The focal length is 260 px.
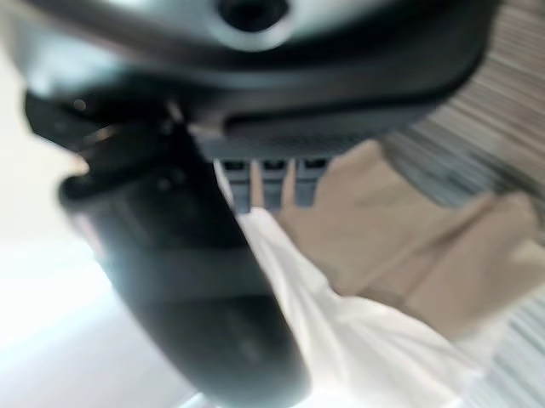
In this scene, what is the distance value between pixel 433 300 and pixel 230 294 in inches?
17.10

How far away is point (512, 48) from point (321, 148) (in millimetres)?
751

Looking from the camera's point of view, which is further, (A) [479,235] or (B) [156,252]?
(A) [479,235]

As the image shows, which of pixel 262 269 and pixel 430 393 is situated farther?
pixel 430 393

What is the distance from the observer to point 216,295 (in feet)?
0.24

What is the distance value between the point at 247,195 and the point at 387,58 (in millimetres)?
121

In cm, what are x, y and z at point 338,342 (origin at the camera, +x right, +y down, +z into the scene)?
(9.1, 17.7, 34.9)

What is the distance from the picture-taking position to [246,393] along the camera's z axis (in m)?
0.08

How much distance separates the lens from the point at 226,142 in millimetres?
76

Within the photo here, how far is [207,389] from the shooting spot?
0.261 ft

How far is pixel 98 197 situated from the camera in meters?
0.06

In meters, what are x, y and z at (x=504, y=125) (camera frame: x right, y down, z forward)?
(0.543, -0.203, 0.596)

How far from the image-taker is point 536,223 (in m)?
0.51

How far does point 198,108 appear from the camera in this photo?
2.41 inches

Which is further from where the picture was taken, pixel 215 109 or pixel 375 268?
pixel 375 268

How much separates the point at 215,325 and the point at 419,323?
0.39 meters

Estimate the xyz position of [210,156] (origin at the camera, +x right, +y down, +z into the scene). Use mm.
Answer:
(-22, -20, 91)

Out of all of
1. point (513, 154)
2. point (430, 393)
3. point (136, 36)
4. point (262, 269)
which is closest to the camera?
point (136, 36)

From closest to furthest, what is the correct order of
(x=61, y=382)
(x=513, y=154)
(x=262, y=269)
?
1. (x=262, y=269)
2. (x=513, y=154)
3. (x=61, y=382)

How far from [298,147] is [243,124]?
0.061ft

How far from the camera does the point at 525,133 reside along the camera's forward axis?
56.6cm

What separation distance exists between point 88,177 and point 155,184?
0.053 ft

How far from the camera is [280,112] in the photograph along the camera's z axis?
0.200ft
